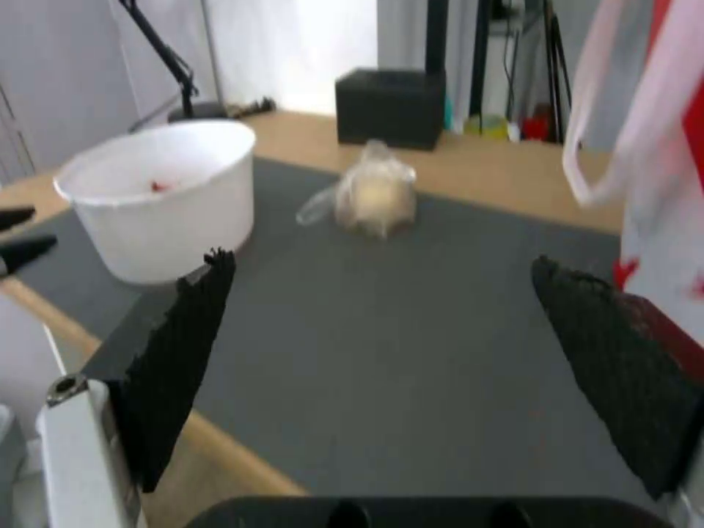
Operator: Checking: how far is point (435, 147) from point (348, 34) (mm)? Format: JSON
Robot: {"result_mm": 307}
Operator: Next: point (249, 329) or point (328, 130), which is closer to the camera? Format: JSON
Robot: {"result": "point (249, 329)"}
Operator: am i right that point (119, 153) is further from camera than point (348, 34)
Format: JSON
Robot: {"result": false}
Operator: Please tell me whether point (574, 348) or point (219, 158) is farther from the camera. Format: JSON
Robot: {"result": "point (219, 158)"}
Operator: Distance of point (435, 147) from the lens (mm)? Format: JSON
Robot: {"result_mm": 699}
